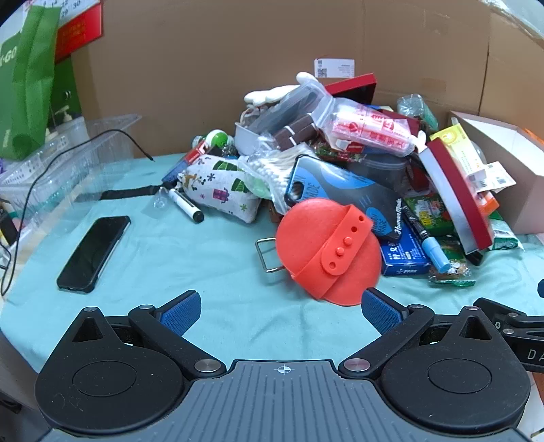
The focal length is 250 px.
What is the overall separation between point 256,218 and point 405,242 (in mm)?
193

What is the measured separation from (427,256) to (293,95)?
0.950 ft

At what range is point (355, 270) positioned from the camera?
239 mm

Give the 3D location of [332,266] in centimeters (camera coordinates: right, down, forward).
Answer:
(4.7, 3.3, 23.2)

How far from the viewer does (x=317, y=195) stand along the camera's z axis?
0.864ft

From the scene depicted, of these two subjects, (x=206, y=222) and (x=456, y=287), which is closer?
(x=456, y=287)

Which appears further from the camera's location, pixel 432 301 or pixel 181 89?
pixel 181 89

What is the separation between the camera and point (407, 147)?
270 millimetres

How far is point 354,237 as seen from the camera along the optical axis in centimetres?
24.0

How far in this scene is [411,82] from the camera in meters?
0.426

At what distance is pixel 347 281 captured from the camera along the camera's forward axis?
235 millimetres

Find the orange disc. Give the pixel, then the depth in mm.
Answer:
(328, 250), 233 mm

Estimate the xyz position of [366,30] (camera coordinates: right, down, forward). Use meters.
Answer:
(0.164, -0.388, 0.360)

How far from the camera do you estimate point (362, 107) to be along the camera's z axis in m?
0.292

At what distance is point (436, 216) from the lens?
0.959 ft

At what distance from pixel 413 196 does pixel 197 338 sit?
35.5cm

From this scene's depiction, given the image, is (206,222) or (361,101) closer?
(206,222)

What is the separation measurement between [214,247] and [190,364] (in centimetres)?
24.5
